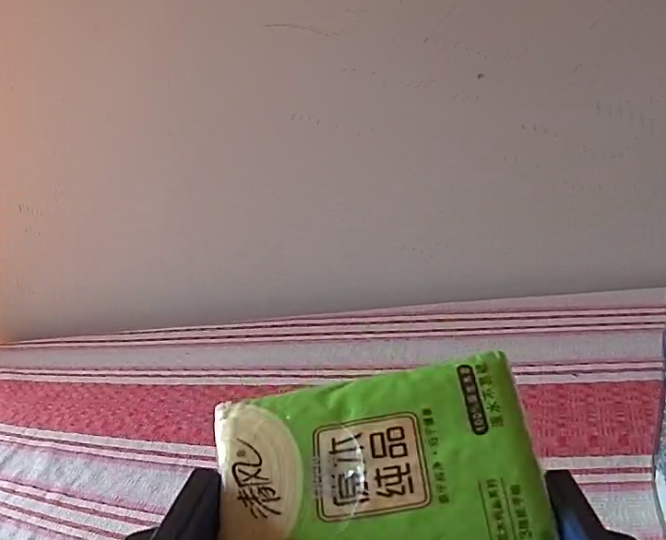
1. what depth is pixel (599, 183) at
30.3 cm
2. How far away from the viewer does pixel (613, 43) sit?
26.8 cm
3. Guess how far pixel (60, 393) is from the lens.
35.9 cm
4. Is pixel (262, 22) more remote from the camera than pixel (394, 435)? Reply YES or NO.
YES
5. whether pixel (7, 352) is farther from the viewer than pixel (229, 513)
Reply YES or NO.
YES
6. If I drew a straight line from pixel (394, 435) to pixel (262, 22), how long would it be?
28.3 cm
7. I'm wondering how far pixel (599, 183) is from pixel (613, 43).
8.3 cm
